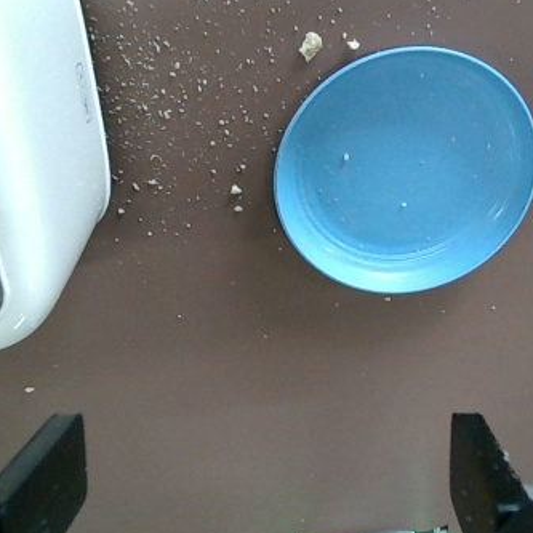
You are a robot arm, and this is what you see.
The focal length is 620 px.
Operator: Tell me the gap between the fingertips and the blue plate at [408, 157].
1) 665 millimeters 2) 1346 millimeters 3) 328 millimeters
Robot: 3
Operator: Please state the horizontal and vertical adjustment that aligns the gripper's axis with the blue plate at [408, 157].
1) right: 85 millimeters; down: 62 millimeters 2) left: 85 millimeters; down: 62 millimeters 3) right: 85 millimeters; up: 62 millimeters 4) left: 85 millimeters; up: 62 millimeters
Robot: 3
